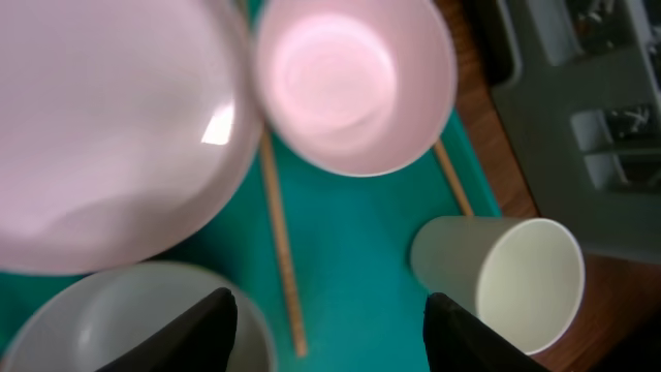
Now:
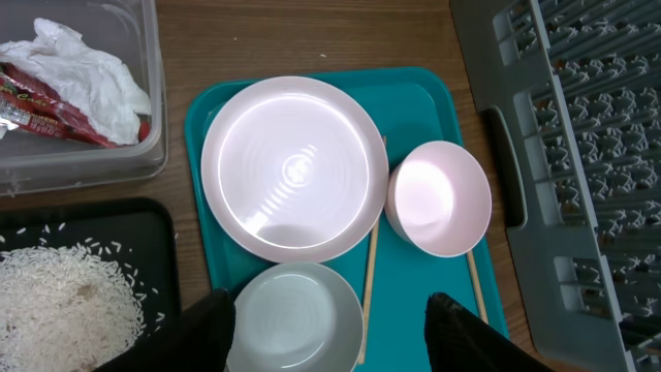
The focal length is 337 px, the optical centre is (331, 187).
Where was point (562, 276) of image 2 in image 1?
[586, 142]
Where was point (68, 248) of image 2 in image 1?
out of view
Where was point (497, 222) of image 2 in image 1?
[473, 84]
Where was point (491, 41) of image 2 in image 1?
out of view
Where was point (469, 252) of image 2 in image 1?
[435, 144]
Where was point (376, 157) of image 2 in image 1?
[225, 28]
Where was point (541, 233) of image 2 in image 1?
[546, 80]
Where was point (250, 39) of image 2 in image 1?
out of view
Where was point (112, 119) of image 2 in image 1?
out of view
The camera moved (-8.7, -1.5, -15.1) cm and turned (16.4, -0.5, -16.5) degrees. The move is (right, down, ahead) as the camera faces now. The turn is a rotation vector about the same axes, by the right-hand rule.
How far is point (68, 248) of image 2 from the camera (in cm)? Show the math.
Match in image 1: out of view, so can't triangulate
Depth by eye ≈ 27.6 cm
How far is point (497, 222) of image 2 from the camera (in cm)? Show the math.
Match in image 1: (473, 84)
Lens distortion: small
Corrected for the turn = (473, 84) rotated by (-16.4, 0.5, 16.5) degrees = (482, 225)
Shift in x = 482 - 497 = -15 px
Pixels from centre = 482 - 331 = 151 px
Depth = (focal length × move right - pixels from centre × move ahead) / shift = (337 × (-8.7) - 151 × (-15.1)) / (-15) = (-2931.9 - (-2280.1)) / (-15) = -651.8 / (-15) = 43.5 cm
